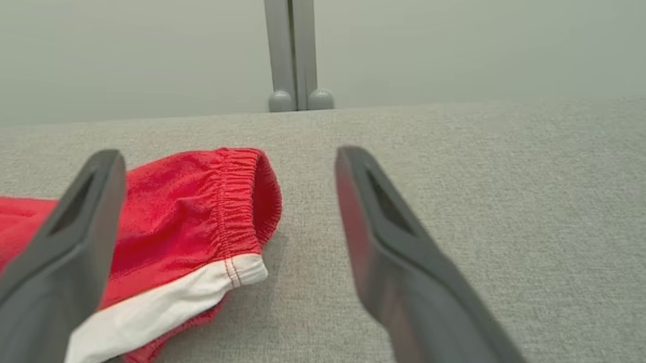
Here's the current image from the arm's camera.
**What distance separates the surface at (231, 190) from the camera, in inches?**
Around 10.8 in.

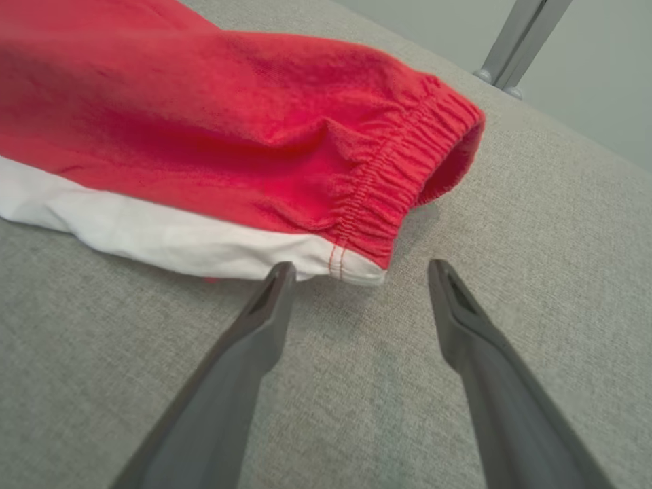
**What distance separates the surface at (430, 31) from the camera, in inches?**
Around 24.2 in.

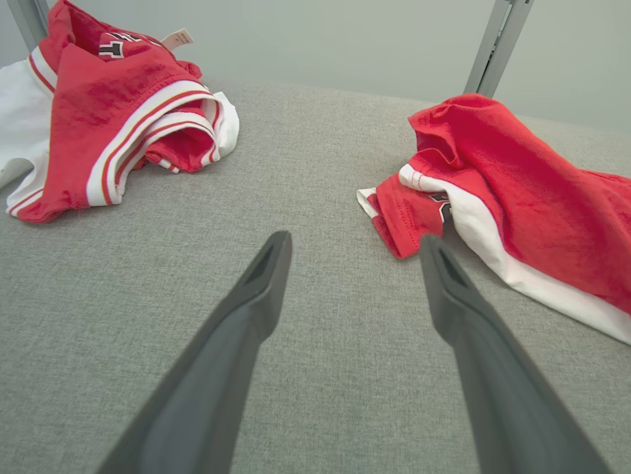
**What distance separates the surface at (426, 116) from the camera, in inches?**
Around 9.7 in.

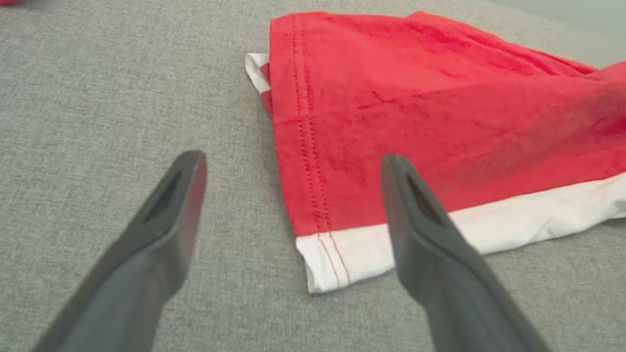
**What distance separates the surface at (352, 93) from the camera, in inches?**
Around 8.1 in.

